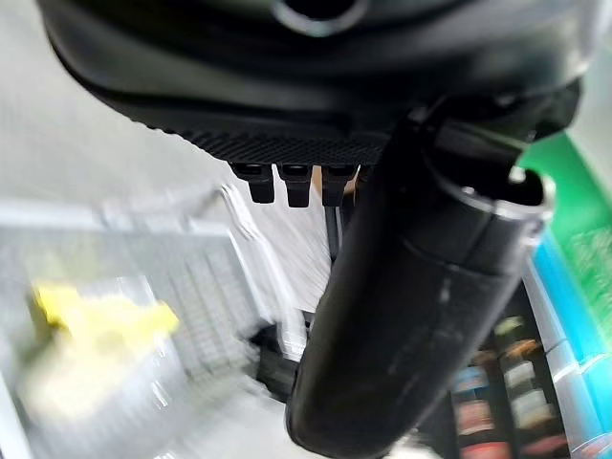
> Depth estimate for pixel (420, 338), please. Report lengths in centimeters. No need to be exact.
It's roughly 6 centimeters from the lens.
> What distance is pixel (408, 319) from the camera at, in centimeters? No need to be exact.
Somewhere near 6 centimeters.
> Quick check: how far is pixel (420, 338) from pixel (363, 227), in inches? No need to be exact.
I get 1 inch.
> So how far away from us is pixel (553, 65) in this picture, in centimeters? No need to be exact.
Looks like 4 centimeters.
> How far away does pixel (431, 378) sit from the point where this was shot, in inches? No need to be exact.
Depth: 3 inches.
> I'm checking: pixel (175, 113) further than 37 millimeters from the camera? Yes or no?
yes
